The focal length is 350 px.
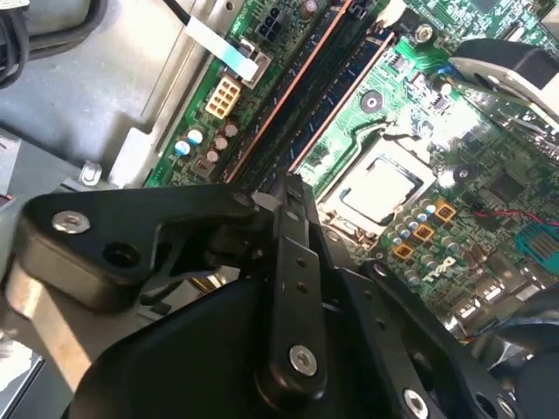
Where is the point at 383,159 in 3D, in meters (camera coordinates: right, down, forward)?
(0.060, -0.028, 0.197)

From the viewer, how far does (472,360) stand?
0.288 ft

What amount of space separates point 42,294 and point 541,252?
0.260 m

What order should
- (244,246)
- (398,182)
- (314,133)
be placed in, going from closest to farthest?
1. (244,246)
2. (314,133)
3. (398,182)

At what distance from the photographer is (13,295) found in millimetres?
68

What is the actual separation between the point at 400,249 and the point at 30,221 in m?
0.211

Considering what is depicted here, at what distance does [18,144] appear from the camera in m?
0.149

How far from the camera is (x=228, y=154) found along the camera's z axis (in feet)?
0.620

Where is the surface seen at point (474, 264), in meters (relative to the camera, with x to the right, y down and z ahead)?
(0.140, 0.039, 0.245)

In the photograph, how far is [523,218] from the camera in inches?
8.89

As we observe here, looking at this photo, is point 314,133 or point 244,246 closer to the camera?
point 244,246

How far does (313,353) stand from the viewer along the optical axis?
0.065 meters

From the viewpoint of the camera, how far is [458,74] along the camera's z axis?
0.534 ft

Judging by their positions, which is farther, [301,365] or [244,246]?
[244,246]

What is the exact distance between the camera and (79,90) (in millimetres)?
194

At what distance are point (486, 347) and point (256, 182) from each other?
169 mm

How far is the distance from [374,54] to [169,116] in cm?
11.7

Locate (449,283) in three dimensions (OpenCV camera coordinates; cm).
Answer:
(12.7, 5.5, 25.5)

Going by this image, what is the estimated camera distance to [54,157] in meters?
0.201

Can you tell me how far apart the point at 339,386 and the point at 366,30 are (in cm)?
15.3

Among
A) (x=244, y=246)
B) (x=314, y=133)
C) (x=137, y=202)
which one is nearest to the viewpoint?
(x=137, y=202)

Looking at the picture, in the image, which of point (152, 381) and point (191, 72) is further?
point (191, 72)

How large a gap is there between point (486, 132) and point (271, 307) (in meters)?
0.182
